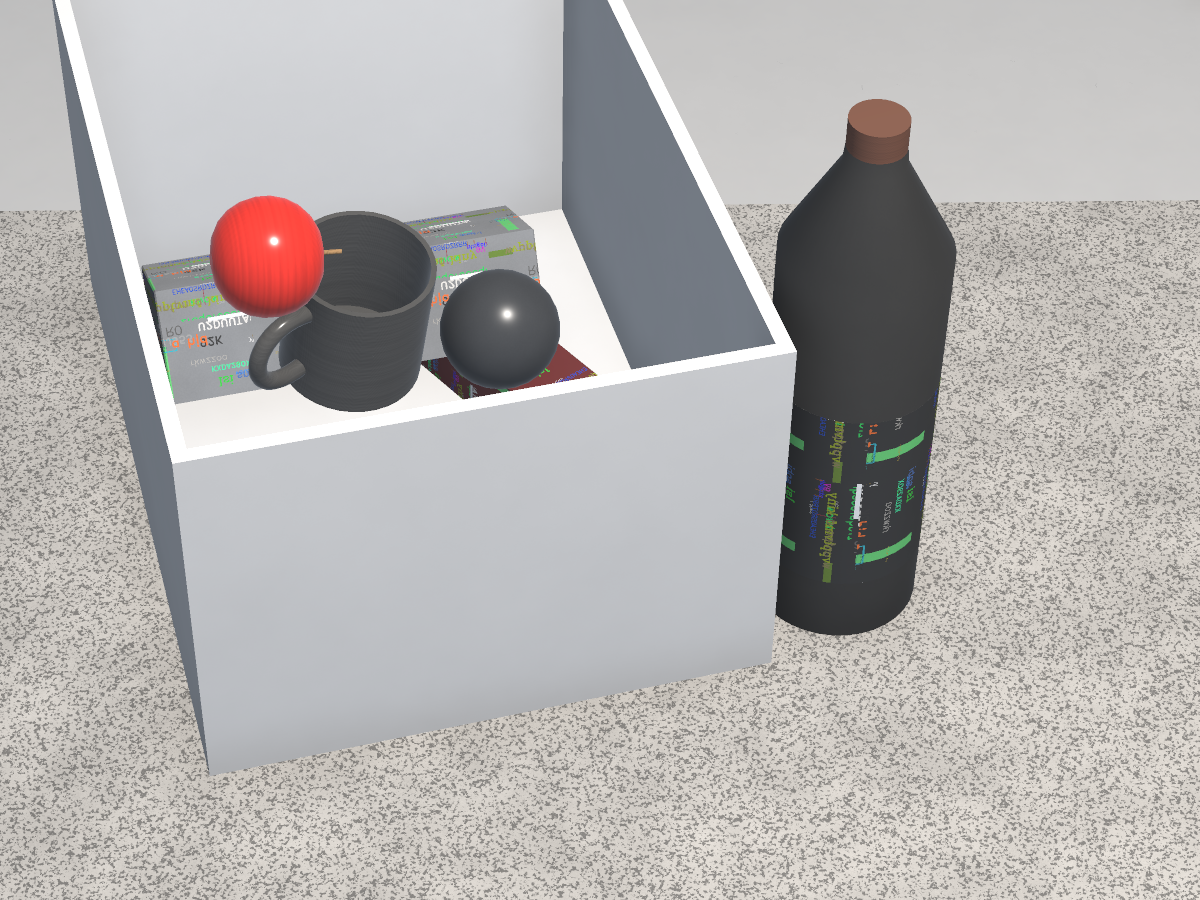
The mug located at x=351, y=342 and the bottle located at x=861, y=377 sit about 0.29 metres from each other.
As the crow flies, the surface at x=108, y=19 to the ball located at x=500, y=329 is 0.28 metres.
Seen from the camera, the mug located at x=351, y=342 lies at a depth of 1.54 metres.
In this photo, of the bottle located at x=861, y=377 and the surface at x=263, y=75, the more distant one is the surface at x=263, y=75.
